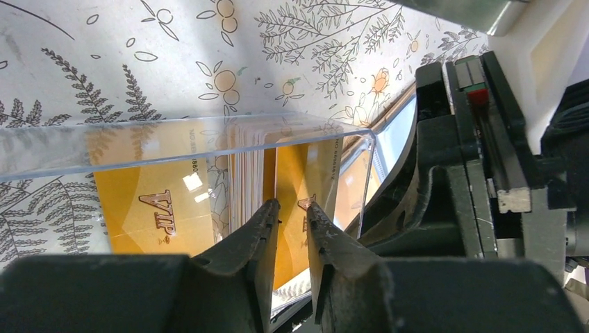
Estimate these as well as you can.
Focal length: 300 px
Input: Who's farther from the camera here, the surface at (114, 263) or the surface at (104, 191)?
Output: surface at (104, 191)
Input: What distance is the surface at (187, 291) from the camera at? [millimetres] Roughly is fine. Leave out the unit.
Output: 37
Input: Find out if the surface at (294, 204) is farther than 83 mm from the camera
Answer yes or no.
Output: Yes.
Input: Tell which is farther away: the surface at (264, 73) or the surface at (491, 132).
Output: surface at (264, 73)
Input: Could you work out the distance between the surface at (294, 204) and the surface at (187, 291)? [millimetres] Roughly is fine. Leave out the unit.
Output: 127
